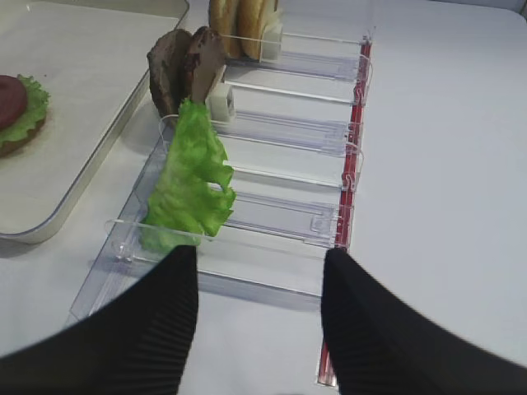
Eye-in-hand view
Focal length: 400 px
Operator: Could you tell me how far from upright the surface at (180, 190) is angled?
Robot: 32 deg.
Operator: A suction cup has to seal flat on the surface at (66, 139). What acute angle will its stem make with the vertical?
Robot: 1 deg.
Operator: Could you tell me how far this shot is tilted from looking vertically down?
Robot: 36 deg.
